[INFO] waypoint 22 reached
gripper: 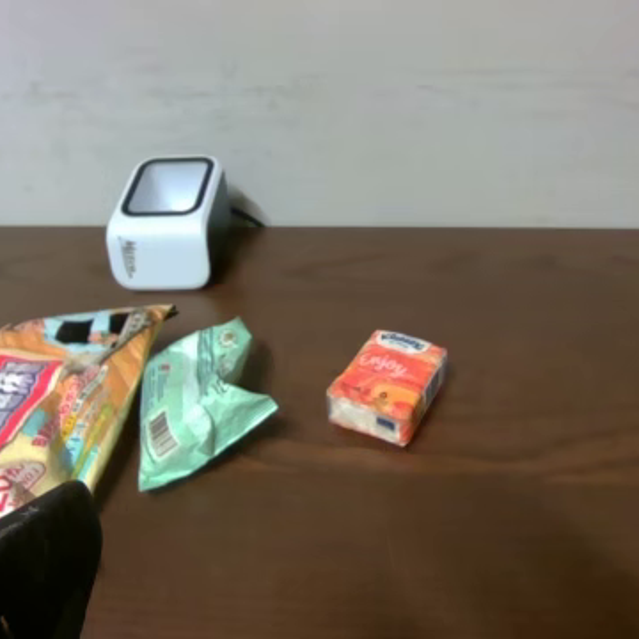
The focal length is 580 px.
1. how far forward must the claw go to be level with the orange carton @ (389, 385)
Approximately 0.215 m.
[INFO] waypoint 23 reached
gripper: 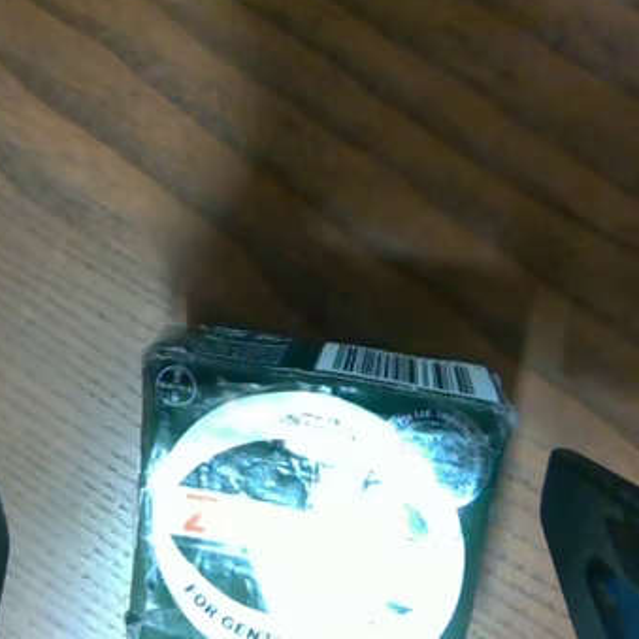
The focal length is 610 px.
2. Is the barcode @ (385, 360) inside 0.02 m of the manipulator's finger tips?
No.
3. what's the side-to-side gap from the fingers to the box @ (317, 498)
Right: 0.011 m.
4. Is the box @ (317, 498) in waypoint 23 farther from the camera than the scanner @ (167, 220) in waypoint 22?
No.
